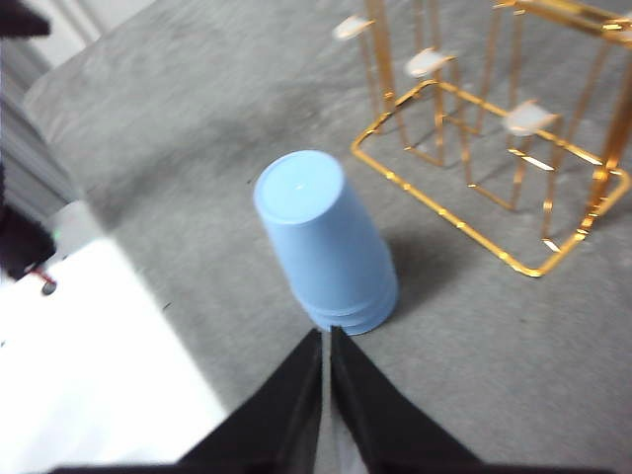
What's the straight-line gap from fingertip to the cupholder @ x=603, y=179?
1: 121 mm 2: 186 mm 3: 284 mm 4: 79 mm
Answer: 3: 284 mm
